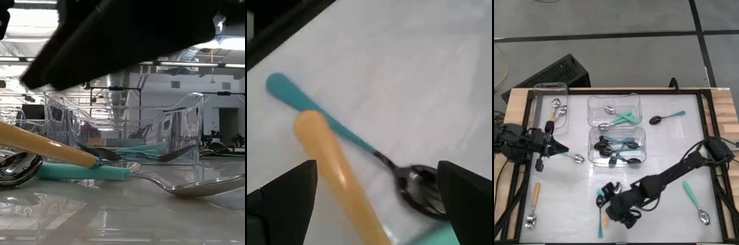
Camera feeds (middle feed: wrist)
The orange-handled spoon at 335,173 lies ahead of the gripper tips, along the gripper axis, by 1.2 inches.
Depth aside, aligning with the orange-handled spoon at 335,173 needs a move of 0.9 inches to the left and 0.8 inches down.
